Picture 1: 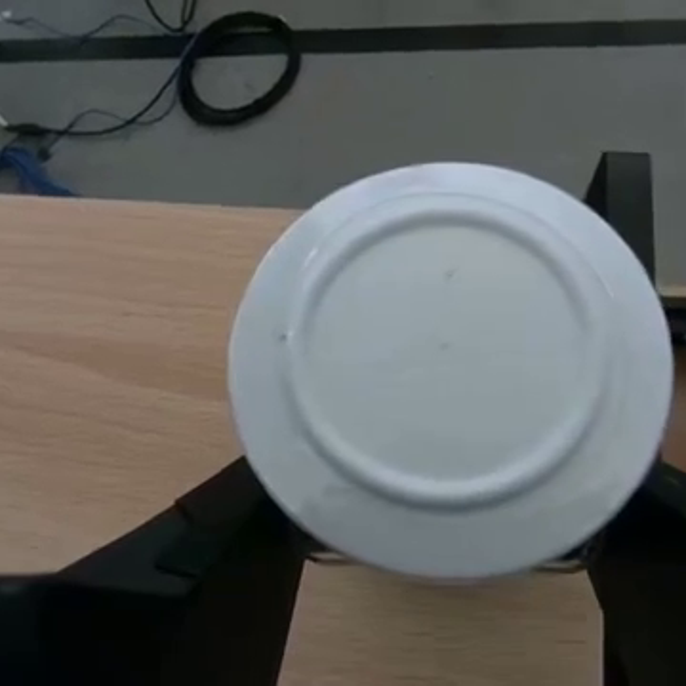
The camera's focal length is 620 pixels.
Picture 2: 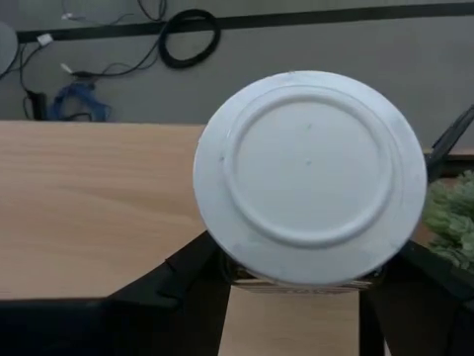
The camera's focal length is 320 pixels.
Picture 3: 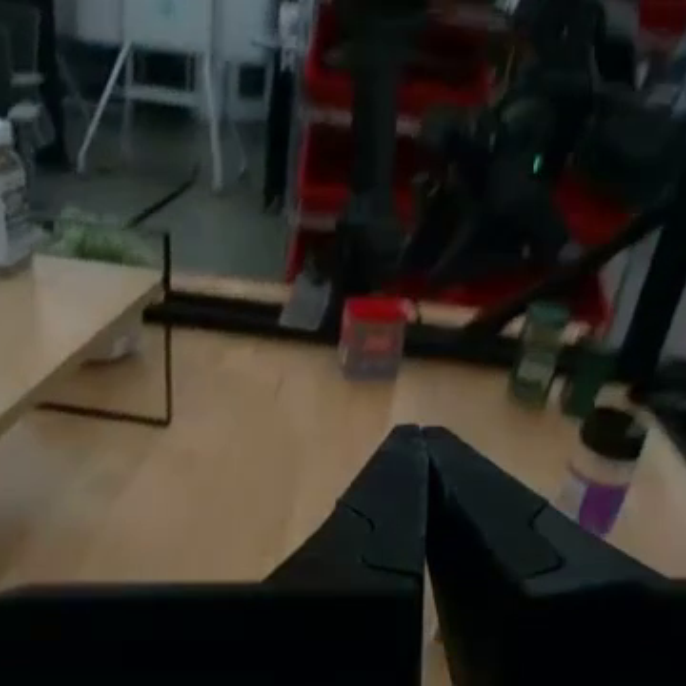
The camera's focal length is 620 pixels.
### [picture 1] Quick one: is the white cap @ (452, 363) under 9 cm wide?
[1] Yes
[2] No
[1] Yes

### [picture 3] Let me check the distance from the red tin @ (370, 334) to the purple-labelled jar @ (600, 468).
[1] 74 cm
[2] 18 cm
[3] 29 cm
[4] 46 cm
[3] 29 cm

